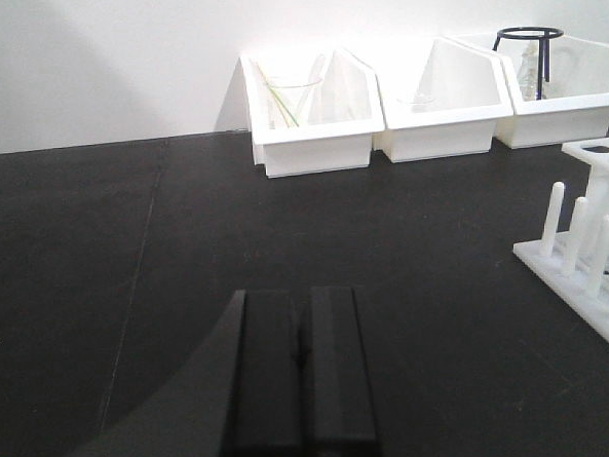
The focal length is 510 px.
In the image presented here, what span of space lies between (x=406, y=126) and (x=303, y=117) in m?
0.18

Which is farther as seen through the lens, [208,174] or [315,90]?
[315,90]

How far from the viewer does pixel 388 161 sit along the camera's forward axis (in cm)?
64.2

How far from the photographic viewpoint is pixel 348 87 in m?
0.68

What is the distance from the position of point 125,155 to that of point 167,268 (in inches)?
12.78

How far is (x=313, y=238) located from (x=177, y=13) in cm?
42.4

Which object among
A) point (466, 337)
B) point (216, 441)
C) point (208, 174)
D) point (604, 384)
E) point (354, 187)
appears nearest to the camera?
point (216, 441)

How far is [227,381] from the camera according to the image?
8.2cm

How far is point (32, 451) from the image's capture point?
11.79 inches

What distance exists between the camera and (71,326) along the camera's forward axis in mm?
396

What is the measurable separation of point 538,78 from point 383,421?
68.8 centimetres

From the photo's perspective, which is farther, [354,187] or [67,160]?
[67,160]

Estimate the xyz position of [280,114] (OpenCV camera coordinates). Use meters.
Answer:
(-0.030, -0.148, 0.646)

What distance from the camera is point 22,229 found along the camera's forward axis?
1.762 feet

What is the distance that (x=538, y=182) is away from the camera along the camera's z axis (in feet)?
1.86

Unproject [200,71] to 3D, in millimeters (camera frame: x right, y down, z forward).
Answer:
(-156, -236, 746)

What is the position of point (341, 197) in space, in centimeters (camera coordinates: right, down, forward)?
(4.1, -3.4, 56.1)

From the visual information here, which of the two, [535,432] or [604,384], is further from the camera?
[604,384]

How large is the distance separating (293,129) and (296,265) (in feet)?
0.63

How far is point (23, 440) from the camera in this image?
30.6 cm

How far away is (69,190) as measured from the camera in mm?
620

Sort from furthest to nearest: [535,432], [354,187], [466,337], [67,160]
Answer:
[67,160] → [354,187] → [466,337] → [535,432]

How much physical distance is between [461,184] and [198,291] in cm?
32.1
